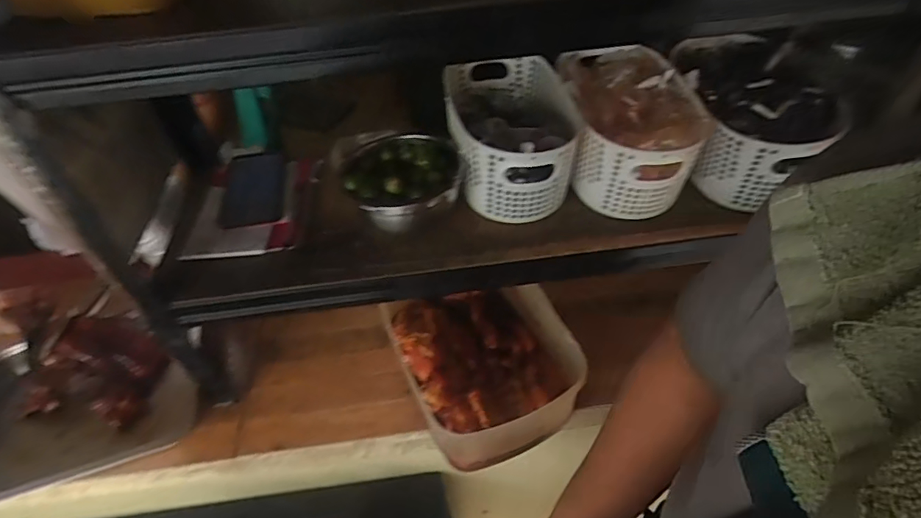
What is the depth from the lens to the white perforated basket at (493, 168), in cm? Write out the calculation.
Edges: (514, 57), (514, 224)
Real size across the view: about 23.7 cm
Size in the image = 224 - 57 = 167 px
Focal length: about 490 px
Distance from the camera = focal length * real size / size in the image = 490 * 23.7 / 167 = 69.5 cm
